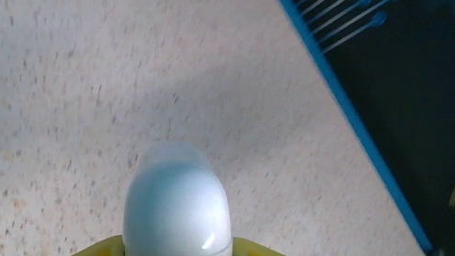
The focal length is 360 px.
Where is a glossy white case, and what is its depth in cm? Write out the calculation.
Position in the image: (177, 211)
Edge pixels: (125, 251), (232, 241)
Apparent size = sqrt((232 - 125)^2 + (251 - 241)^2) = 107 px
Physical size ≈ 2.2 cm
Distance from the camera = focal length * physical size / apparent size = 360 * 2.2 / 107 = 7.4 cm
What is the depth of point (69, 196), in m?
0.234
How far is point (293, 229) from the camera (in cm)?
36.1
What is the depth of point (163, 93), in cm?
32.5
